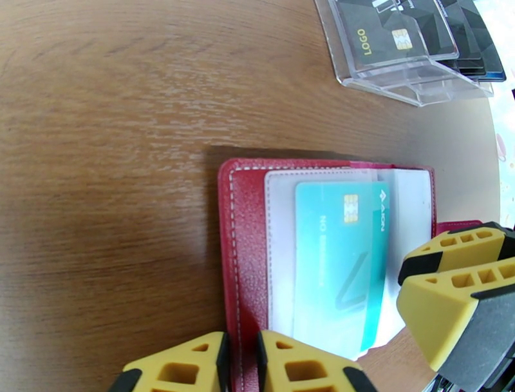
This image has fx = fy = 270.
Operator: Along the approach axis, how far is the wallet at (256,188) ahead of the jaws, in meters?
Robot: It's 0.021m.
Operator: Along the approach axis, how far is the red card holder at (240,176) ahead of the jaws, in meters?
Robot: It's 0.021m.
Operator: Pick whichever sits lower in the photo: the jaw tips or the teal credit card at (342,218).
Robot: The jaw tips are lower in the photo.
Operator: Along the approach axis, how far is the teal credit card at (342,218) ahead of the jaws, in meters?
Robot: It's 0.030m.
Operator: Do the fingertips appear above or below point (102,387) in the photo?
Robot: In the photo, the fingertips are above point (102,387).
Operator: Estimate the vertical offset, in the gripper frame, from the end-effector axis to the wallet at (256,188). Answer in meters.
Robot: The up/down move of the end effector in its own frame that lines it up with the wallet at (256,188) is 0.049m up.
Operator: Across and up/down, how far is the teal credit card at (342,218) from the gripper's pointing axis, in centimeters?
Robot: It's 3.5cm right and 3.2cm up in the gripper's frame.
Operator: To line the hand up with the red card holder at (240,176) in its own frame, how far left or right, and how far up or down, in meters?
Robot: Aligning the claw with the red card holder at (240,176) in the gripper's frame takes 0.004m left and 0.053m up.
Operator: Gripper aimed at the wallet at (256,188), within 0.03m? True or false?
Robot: False
